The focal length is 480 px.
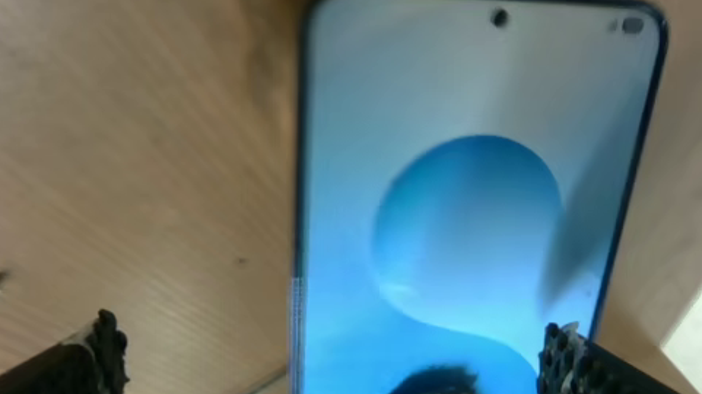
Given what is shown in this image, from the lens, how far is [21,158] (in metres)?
0.15

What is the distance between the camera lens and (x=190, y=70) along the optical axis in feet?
0.50

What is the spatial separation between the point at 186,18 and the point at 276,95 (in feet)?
0.14

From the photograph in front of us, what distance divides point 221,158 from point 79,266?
0.263 ft

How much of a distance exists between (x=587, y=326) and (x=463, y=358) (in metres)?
0.03

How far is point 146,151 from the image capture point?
168 millimetres

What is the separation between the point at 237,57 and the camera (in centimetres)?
15.4

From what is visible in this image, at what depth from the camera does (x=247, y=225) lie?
0.21 metres

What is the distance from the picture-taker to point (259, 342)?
0.981 feet

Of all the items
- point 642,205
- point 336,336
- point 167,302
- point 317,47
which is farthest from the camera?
point 642,205

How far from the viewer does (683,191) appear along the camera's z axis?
1.192ft

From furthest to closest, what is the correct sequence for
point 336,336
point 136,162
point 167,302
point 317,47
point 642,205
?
point 642,205 → point 167,302 → point 136,162 → point 336,336 → point 317,47

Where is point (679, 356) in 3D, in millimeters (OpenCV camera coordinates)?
(520, 253, 763)

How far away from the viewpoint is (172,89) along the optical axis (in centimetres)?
15.4

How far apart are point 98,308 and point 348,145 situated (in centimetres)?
18.6

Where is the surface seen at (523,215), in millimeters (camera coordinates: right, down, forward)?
(37, 4, 103)

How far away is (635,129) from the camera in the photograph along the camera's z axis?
101mm

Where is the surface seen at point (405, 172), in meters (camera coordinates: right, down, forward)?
(0.011, -0.005, 0.096)

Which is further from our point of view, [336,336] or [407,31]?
[336,336]

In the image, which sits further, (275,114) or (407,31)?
(275,114)

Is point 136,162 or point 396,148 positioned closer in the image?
point 396,148

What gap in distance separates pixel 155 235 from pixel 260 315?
0.10 m

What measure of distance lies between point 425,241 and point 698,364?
2.732 ft
